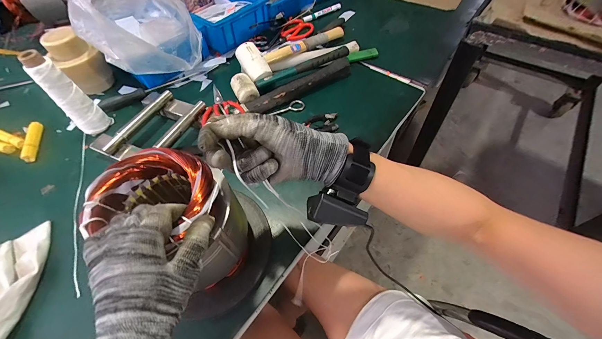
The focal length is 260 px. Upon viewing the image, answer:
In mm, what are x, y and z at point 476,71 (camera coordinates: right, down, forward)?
(1072, -594, 1588)

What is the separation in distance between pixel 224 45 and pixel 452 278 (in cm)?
113.1

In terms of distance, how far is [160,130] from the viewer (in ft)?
1.848

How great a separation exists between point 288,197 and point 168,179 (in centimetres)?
19.6

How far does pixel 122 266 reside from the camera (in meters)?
0.202

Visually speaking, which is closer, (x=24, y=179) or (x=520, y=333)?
(x=520, y=333)

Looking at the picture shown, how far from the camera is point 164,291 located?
0.205m

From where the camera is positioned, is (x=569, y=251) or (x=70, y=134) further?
(x=70, y=134)

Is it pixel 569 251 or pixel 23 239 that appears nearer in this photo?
pixel 569 251

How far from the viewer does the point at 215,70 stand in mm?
671

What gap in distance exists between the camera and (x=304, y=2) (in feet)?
2.548

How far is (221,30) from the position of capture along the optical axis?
0.636 metres

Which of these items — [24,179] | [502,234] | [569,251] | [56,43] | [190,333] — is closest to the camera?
[569,251]

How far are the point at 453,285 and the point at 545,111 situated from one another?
138.6cm

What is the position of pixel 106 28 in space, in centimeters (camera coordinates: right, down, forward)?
(-33.6, -24.4, 45.0)

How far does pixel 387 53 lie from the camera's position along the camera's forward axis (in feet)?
2.597

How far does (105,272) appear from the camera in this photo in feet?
0.667

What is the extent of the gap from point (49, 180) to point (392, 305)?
691 mm

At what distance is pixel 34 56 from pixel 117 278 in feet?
1.546

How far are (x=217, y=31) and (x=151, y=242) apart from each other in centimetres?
57.9

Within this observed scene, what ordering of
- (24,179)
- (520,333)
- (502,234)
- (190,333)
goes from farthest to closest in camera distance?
(24,179) → (520,333) → (190,333) → (502,234)

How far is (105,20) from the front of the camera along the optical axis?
1.450ft

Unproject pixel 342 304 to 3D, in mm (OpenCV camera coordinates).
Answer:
(81, 265, 512)
